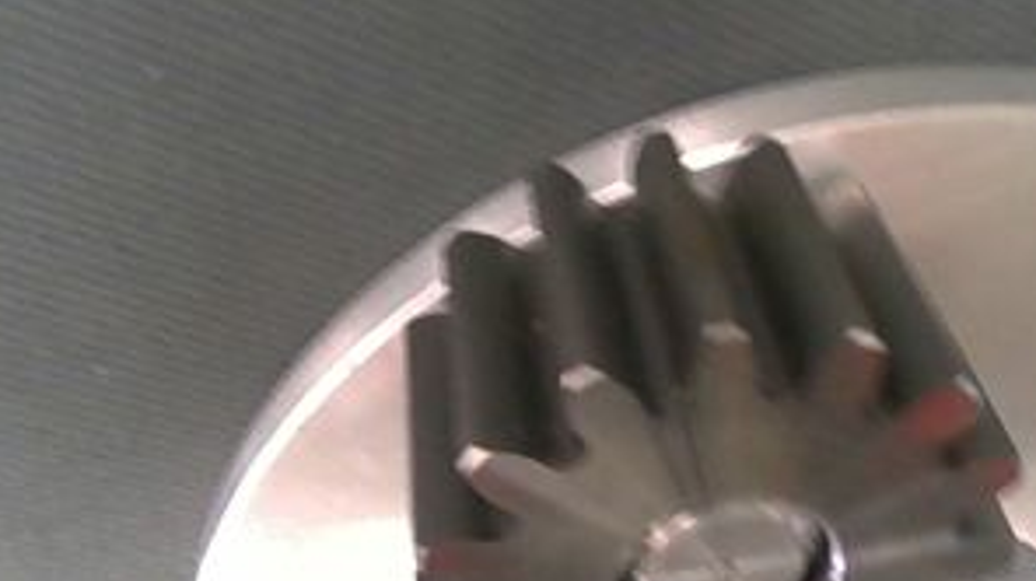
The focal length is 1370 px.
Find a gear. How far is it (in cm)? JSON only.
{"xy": [715, 456], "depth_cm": 9.0}
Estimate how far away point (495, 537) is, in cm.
9.1
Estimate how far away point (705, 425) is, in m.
0.09
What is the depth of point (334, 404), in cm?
11.4
